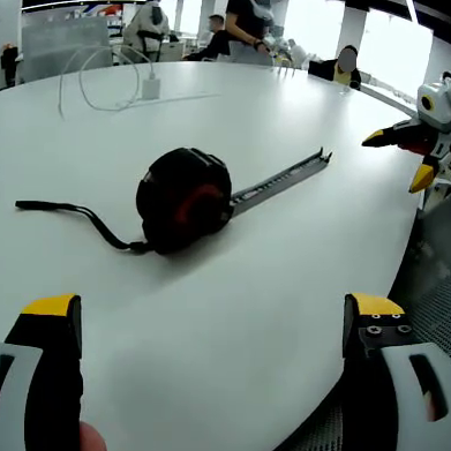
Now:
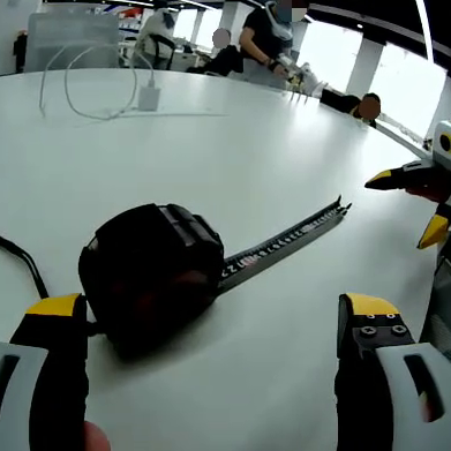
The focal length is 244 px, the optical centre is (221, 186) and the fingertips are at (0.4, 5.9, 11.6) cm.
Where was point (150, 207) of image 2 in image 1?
[181, 149]
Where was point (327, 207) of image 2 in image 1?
[311, 156]
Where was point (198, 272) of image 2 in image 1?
[216, 188]
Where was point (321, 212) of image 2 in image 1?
[306, 160]
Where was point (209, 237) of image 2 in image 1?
[219, 163]
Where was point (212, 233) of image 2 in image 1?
[221, 162]
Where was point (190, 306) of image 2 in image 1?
[212, 218]
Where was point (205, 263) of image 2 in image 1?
[220, 180]
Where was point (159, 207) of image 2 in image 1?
[187, 149]
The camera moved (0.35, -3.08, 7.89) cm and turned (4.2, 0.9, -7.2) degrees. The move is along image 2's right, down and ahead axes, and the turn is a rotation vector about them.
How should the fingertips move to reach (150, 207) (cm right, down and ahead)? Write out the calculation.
Same point in image 1: (181, 149)
Lens distortion: small
Without the rotation = (181, 149) rotated by (-4.2, -0.9, 7.2) degrees = (181, 162)
Parallax in y = 162 − 207 = -45 px
Pixels from centre = 162 − 186 = -24 px
Depth = (focal length × move down − pixels from centre × move ahead) / parallax = (244 × (-3.08) − (-24) × 7.89) / (-45) = (-751.52 − (-189.36)) / (-45) = -562.16 / (-45) = 12.5 cm
Right of the camera ≈ -3.8 cm
Down from the camera ≈ 1.1 cm
From the fingertips = (right, down, depth) − fingertips = (-3.8, 1.1, 12.5) − (0.4, 5.9, 11.6) = (-4.2, -4.8, 0.9) cm
Between the fingers? no
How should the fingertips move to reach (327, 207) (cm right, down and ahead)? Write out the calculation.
Same point in image 1: (311, 156)
Lens distortion: too large to triangulate
Estimated depth ≈ 32.3 cm
Right of the camera ≈ 14.9 cm
Down from the camera ≈ 2.9 cm
From the fingertips = (right, down, depth) − fingertips = (14.9, 2.9, 32.3) − (0.4, 5.9, 11.6) = (14.5, -3.0, 20.7) cm
Between the fingers? no
